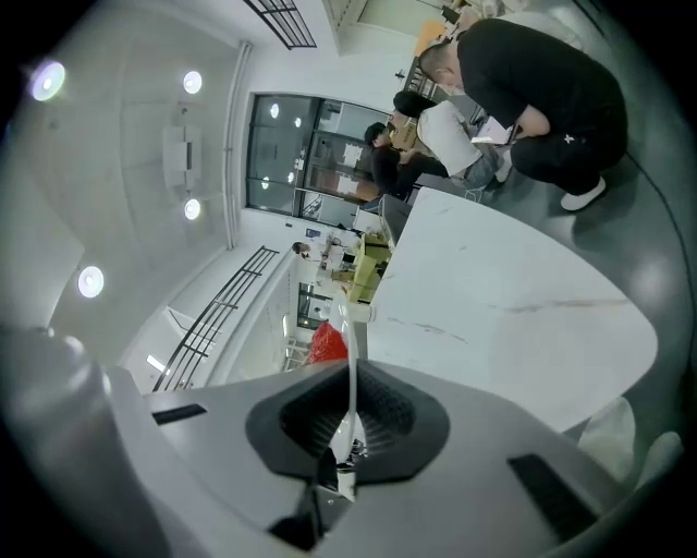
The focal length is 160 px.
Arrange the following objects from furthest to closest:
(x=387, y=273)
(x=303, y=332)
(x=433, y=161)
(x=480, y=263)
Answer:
(x=303, y=332) → (x=433, y=161) → (x=387, y=273) → (x=480, y=263)

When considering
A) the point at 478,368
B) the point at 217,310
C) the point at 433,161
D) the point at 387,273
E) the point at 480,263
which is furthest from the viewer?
the point at 217,310

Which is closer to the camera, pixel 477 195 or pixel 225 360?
pixel 477 195

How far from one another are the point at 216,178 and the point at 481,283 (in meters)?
5.979

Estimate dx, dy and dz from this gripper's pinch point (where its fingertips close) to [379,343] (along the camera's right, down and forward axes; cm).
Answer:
(11.9, 21.6, 54.6)

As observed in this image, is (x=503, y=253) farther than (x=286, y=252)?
No

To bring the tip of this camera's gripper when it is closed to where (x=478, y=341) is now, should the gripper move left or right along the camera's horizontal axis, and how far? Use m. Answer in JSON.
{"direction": "right", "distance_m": 0.215}

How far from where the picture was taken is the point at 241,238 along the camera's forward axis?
5196 millimetres

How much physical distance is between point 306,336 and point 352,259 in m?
5.286

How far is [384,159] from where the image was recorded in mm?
1467

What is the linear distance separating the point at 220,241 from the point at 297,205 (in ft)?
9.803

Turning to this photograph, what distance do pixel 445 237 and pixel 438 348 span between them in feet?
0.881

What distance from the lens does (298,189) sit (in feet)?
14.641

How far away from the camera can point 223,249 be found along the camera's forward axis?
4829 millimetres

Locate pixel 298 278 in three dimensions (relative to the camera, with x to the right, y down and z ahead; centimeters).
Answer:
(-207.0, -1.8, 619.9)

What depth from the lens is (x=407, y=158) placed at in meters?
1.464

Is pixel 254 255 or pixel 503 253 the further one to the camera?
pixel 254 255

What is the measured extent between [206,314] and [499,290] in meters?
4.617

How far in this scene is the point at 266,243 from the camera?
5290 millimetres

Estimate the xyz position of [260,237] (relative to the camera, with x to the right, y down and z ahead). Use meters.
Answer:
(-3.150, -1.441, 5.157)

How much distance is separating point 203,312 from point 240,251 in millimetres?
2698

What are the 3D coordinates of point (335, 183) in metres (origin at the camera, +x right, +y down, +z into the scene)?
(-0.476, -2.749, 4.357)

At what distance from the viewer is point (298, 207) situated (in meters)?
4.787

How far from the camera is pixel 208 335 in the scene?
2762mm

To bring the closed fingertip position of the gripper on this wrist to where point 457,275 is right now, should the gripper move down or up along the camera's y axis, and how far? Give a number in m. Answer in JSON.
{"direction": "up", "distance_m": 0.061}

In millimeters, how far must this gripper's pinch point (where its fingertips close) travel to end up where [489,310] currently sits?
254

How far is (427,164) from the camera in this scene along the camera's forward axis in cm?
145.4
